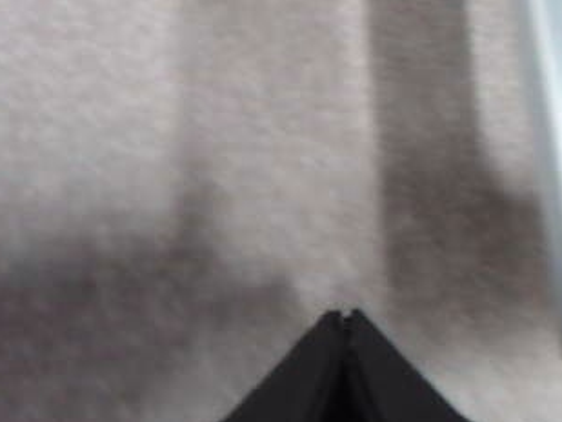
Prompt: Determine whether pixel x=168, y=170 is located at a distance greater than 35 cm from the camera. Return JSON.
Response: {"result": false}

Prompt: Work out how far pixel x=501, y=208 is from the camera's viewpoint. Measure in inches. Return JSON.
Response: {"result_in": 7.9}

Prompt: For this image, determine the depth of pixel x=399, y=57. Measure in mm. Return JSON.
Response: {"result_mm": 191}

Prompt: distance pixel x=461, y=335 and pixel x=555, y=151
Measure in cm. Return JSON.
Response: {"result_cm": 6.1}

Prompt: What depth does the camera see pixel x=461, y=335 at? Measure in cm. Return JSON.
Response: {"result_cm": 18.4}

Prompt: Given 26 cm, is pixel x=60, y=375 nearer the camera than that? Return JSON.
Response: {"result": true}

